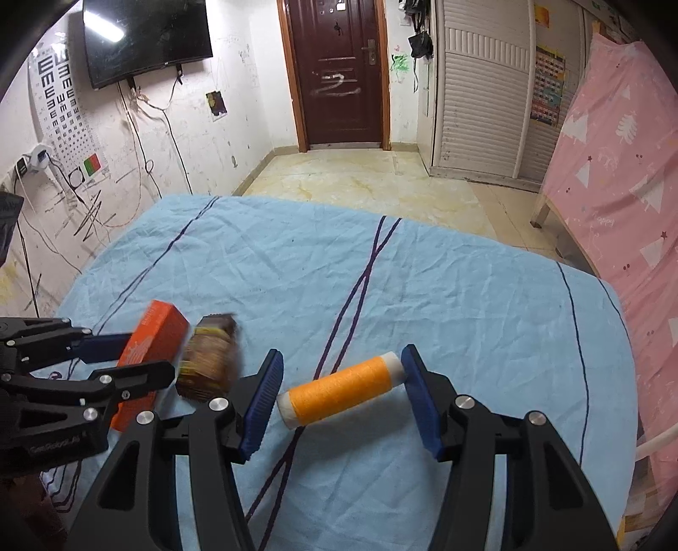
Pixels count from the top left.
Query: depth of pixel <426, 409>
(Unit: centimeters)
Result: approximately 8.1cm
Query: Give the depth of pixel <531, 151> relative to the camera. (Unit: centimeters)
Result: approximately 148.5cm
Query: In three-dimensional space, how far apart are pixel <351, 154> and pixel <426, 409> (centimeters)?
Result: approximately 249.5cm
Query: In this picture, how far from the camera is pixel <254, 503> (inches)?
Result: approximately 3.4in
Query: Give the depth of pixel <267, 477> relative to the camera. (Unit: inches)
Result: approximately 3.8in
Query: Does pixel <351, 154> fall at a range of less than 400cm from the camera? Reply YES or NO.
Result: YES
